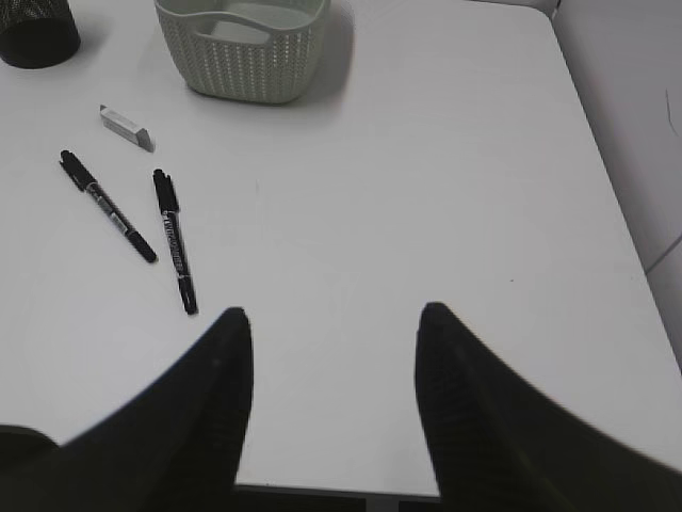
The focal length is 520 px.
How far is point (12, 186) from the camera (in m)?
0.423
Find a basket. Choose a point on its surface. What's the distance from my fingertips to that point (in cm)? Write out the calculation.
Where the fingertips would meet: pixel (338, 346), depth ≈ 12.1 cm
Basket: pixel (243, 44), depth ≈ 44.3 cm
Forward = object depth - fingertip depth = 44.3 - 12.1 = 32.2 cm
Right of the fingertips ≈ -8.3 cm
Down from the fingertips ≈ -18.8 cm
Distance = sqrt(forward^2 + right^2 + down^2) = sqrt(32.2^2 + (-8.3)^2 + (-18.8)^2) = 38.2 cm
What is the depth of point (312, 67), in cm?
49.7
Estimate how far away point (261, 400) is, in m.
0.335
